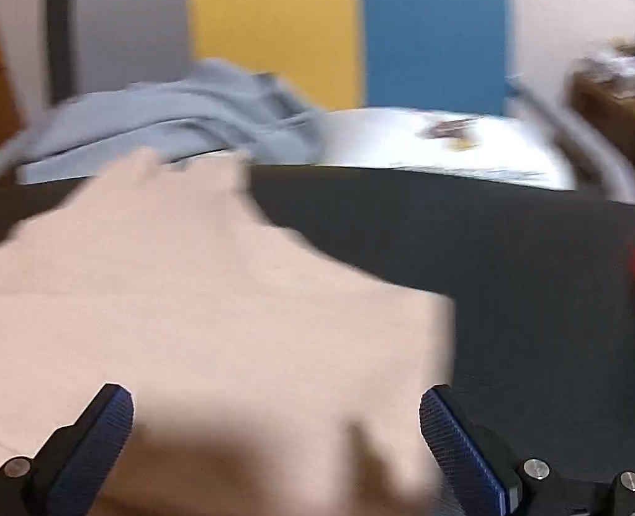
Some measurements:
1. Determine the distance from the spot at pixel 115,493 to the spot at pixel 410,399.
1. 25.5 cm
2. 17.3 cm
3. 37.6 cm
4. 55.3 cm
2
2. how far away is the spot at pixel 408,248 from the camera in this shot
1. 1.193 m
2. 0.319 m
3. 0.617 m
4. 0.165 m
2
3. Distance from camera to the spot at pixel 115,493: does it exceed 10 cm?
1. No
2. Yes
2
